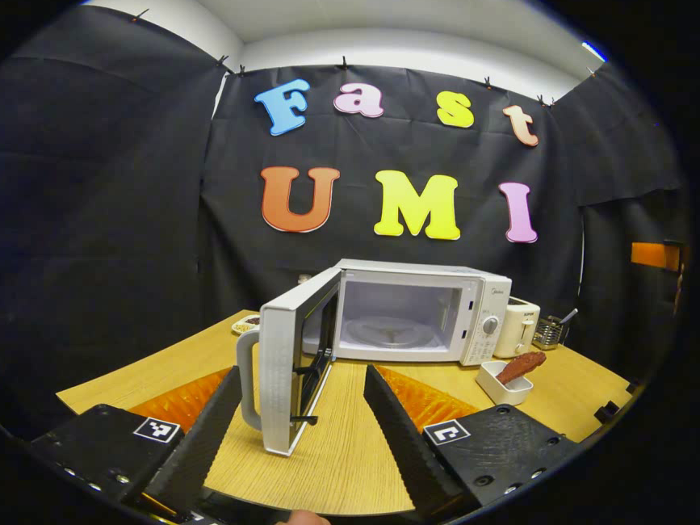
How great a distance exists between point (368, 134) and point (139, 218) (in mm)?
924

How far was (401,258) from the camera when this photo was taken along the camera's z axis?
3.086 feet

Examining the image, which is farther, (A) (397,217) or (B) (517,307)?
(A) (397,217)

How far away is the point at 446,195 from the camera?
934 millimetres

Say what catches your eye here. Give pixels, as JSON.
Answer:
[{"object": "microwave oven", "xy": [415, 312]}, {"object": "wooden table", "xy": [355, 455]}]

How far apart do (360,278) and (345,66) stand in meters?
1.16

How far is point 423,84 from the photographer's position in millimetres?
910

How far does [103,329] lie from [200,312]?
1.397 feet

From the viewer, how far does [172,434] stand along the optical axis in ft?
0.17

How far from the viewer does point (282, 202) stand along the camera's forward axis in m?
0.91

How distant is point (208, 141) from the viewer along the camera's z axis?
33.68 inches

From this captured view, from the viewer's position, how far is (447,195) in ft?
3.06

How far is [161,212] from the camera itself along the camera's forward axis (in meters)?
0.68

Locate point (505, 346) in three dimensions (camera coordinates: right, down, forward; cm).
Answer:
(39.8, 23.4, 53.5)

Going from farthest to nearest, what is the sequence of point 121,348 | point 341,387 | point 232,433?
1. point 121,348
2. point 341,387
3. point 232,433

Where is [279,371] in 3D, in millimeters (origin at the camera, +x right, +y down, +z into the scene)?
(-53, 100, 184)

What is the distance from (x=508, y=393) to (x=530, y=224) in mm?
841

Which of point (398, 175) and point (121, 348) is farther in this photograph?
point (398, 175)
